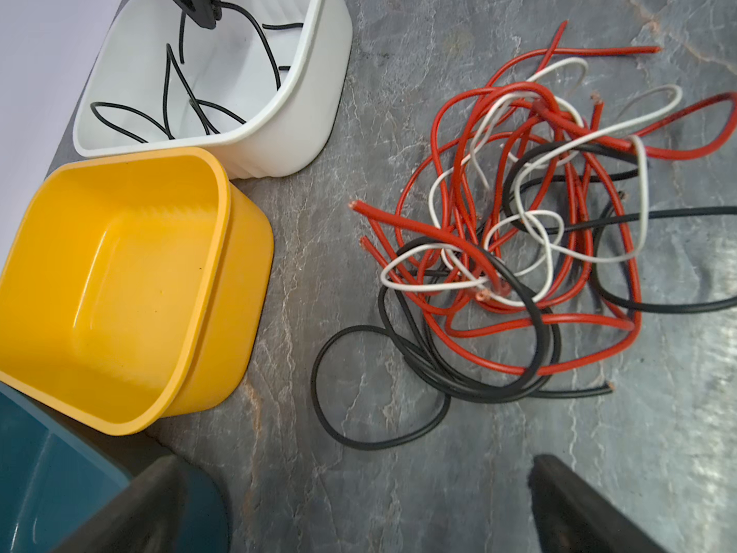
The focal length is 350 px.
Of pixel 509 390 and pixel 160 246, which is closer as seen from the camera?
pixel 509 390

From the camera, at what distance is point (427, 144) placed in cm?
22.9

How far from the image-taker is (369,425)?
0.197m

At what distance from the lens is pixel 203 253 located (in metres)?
0.278

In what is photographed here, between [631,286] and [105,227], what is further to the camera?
[105,227]

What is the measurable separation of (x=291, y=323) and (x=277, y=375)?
0.033 m

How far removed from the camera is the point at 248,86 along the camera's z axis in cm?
31.3

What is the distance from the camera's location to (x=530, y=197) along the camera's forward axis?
0.196m

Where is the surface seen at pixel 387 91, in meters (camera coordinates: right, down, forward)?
(0.013, -0.124, 0.253)

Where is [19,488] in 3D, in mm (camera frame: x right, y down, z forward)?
(-295, 168, 277)

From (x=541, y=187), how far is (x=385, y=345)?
0.369ft

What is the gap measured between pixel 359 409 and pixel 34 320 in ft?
0.995

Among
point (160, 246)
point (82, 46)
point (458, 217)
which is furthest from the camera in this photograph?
point (82, 46)

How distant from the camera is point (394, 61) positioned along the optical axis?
257 mm

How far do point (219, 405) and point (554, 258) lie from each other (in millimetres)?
226

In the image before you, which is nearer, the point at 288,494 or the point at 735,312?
the point at 735,312

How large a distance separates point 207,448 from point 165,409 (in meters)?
0.077

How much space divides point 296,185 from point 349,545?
0.217 metres

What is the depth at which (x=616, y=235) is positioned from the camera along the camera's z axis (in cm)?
17.6

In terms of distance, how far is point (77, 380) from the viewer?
251mm

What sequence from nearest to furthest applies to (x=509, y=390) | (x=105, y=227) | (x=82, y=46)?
(x=509, y=390) < (x=105, y=227) < (x=82, y=46)

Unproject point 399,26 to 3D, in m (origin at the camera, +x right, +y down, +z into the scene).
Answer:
(0.022, -0.174, 0.265)

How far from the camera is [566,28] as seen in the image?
0.702ft
